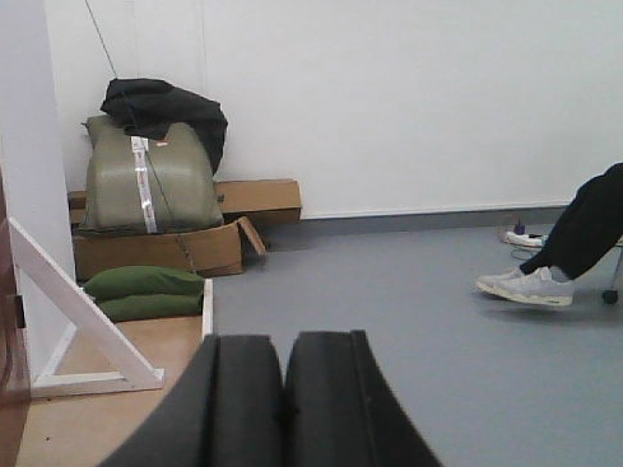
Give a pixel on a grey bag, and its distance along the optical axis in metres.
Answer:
[150,173], 2.829 metres

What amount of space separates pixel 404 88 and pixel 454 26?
403 mm

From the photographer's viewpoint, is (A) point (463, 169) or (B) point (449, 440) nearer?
(B) point (449, 440)

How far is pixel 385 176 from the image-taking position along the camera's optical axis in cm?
353.3

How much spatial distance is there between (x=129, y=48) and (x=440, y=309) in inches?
78.24

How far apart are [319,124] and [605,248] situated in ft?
5.224

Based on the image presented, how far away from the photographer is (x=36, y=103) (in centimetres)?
207.6

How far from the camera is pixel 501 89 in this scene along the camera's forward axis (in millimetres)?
3478

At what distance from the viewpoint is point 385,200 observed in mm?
3576

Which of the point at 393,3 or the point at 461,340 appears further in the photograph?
the point at 393,3

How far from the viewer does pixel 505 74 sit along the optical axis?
3.455m

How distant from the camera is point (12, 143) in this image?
1.804m

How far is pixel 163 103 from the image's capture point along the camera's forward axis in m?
2.991

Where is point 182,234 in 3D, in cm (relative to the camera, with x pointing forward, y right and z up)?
(284.9, -58.8, -0.6)

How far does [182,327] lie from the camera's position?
7.845ft

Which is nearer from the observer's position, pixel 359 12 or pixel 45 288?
pixel 45 288

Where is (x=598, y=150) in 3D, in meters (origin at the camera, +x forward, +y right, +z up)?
(3.685, 1.630, 0.475)

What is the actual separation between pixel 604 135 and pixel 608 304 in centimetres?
142.0
